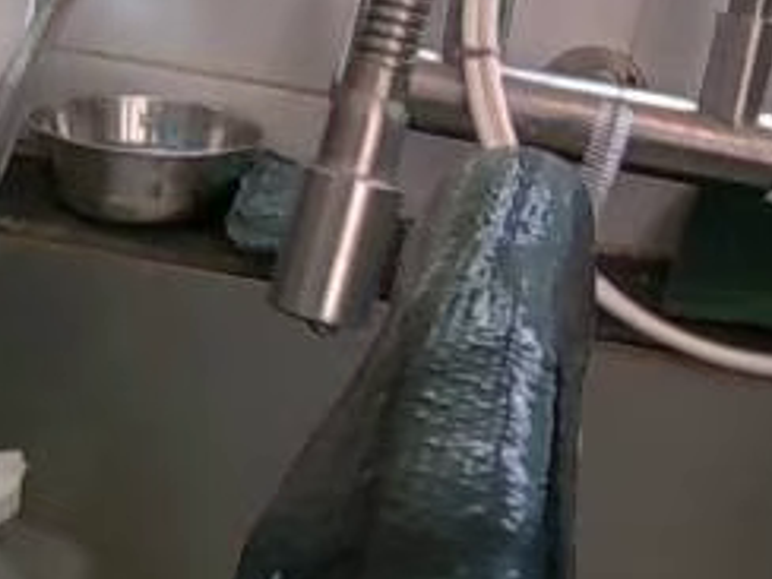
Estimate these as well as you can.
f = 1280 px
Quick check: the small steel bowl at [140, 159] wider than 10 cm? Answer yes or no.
No.

